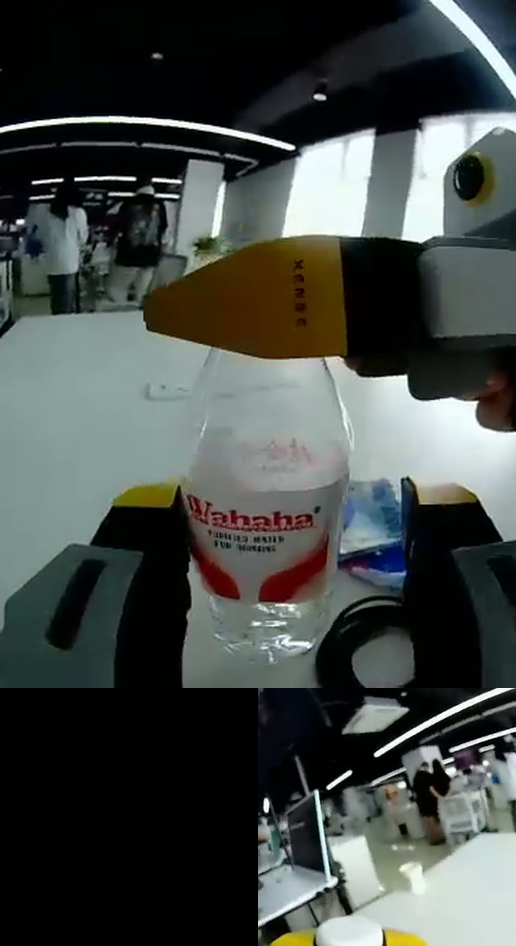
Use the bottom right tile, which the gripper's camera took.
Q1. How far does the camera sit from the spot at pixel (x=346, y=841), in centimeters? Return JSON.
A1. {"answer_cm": 198}

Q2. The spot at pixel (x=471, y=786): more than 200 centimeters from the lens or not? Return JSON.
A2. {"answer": true}

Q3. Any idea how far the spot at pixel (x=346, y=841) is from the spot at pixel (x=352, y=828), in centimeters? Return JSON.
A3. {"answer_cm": 309}

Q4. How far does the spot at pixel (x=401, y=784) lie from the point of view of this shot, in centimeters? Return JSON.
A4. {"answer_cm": 492}

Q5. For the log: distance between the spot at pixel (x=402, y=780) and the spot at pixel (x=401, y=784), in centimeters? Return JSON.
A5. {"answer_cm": 11}

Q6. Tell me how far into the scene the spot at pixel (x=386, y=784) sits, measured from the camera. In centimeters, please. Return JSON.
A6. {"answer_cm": 498}

